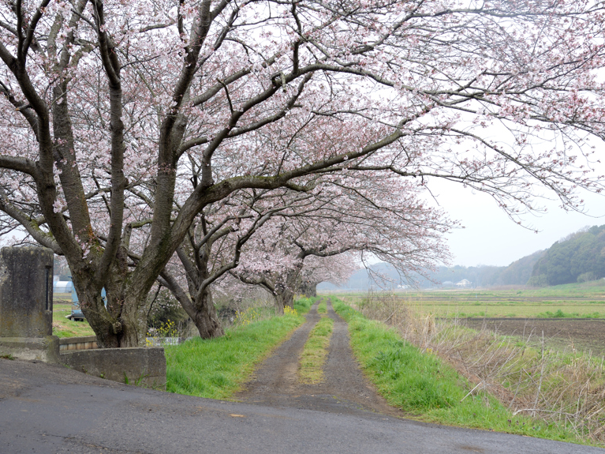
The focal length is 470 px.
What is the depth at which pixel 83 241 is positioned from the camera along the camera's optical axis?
24.6 feet

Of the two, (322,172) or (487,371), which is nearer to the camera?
(322,172)

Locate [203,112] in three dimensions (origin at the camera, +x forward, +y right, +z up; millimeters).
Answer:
(8403, -1712, 1999)

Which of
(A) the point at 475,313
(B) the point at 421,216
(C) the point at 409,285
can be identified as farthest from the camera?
(A) the point at 475,313

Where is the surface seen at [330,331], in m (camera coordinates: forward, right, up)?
(18.33, 1.11, -4.04)

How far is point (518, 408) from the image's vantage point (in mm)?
6839

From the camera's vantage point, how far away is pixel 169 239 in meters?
7.60

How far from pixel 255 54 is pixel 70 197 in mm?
3608

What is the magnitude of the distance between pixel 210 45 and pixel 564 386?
8.08 metres

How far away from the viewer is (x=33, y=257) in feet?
20.8

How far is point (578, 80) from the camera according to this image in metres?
6.24

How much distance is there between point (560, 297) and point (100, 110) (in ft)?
245

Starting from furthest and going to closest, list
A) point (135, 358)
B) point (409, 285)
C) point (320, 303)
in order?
point (320, 303), point (409, 285), point (135, 358)

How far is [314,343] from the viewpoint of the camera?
47.7ft

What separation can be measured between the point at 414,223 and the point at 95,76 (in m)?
7.70

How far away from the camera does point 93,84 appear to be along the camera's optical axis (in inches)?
380

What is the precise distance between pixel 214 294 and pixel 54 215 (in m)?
18.4

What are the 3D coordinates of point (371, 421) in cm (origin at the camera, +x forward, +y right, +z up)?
(538, 80, -222)

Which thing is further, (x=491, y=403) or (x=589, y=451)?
(x=491, y=403)

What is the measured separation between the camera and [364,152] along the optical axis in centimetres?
694

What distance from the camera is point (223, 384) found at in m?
8.36

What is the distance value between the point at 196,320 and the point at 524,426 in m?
8.99

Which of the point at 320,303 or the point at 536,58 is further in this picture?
the point at 320,303
